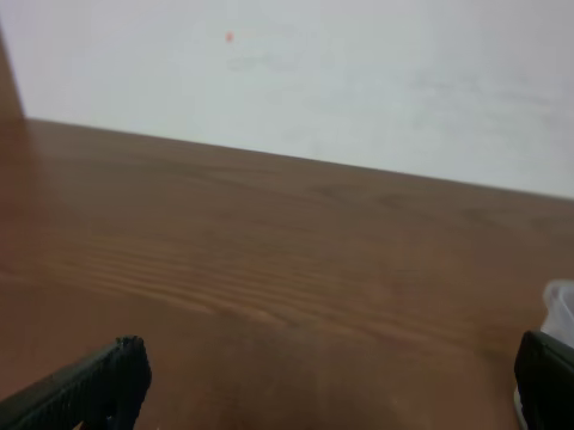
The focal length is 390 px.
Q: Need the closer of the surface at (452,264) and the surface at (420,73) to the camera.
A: surface at (452,264)
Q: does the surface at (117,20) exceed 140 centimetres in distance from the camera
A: No
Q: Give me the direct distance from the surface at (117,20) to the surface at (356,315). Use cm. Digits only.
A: 56.5
